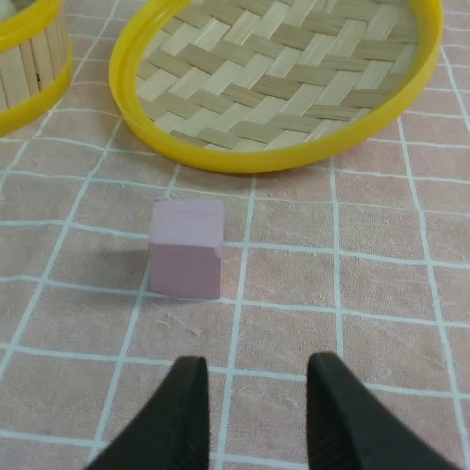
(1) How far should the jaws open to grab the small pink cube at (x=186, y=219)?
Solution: 0.033m
